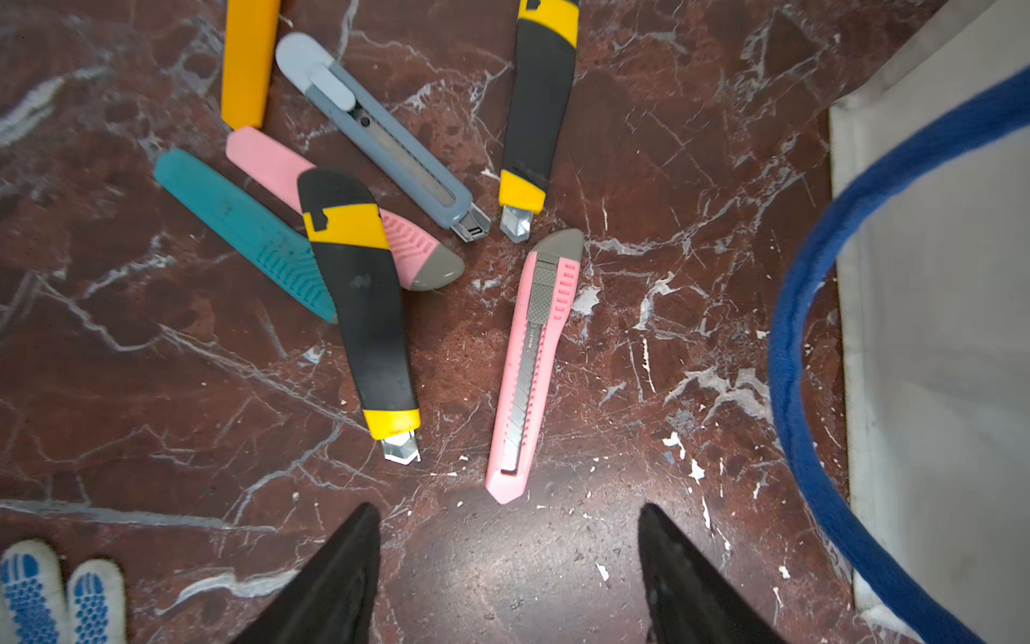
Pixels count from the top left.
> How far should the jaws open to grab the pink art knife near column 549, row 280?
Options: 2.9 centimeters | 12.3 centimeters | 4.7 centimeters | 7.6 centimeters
2.9 centimeters
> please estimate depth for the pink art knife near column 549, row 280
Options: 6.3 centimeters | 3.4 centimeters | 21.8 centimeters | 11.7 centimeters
21.8 centimeters
